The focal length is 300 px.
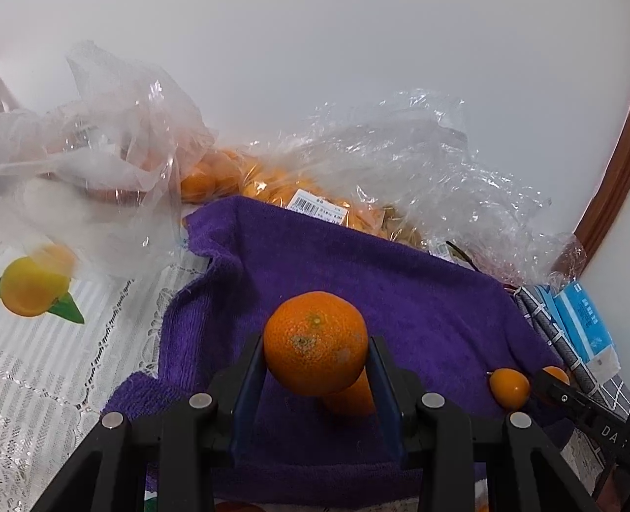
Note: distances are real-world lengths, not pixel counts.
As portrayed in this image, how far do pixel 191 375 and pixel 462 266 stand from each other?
0.333 m

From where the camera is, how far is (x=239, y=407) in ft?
0.243

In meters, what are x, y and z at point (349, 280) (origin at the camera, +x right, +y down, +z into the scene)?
(0.030, 0.022, 0.265)

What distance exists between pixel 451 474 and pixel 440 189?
387mm

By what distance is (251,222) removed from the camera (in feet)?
0.784

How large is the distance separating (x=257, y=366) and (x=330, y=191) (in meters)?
0.257

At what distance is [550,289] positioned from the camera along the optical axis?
15.72 inches

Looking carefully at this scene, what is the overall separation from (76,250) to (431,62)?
445 mm

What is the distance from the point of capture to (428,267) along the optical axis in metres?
0.303

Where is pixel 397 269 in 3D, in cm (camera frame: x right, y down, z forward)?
(8.3, 1.3, 29.5)

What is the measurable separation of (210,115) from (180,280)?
23.5 centimetres

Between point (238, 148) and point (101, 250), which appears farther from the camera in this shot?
point (238, 148)

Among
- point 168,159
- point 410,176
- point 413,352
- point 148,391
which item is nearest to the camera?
point 148,391

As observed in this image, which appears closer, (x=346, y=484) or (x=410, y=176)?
(x=346, y=484)

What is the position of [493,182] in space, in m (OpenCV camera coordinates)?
(0.253, -0.106, 0.367)

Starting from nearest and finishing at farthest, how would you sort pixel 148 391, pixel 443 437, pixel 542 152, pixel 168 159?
pixel 443 437 < pixel 148 391 < pixel 168 159 < pixel 542 152

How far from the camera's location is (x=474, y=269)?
34.7 cm

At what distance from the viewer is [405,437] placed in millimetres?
67

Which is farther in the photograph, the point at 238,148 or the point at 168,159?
the point at 238,148

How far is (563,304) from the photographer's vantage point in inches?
14.27

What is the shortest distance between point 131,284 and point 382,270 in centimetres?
22.1

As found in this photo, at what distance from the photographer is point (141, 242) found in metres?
0.207

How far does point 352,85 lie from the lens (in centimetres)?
33.6
